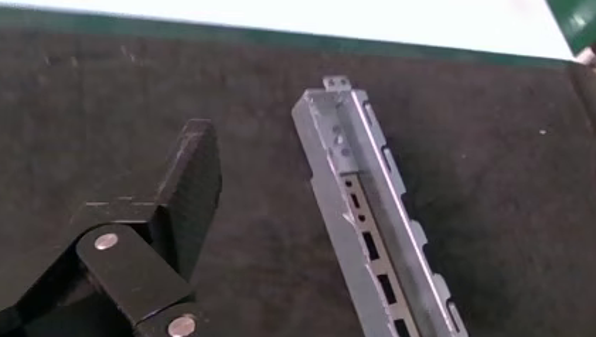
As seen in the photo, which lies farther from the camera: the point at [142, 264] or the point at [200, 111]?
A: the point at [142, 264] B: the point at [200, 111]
B
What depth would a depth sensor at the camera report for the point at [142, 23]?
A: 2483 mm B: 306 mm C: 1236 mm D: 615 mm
B
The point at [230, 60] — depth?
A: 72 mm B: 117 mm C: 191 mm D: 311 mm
D
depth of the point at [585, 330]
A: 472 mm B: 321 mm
B
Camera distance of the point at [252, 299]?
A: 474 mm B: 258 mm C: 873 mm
B
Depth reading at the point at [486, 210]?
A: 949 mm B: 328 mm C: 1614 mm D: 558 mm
B
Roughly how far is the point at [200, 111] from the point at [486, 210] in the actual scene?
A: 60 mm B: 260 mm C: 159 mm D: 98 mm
C
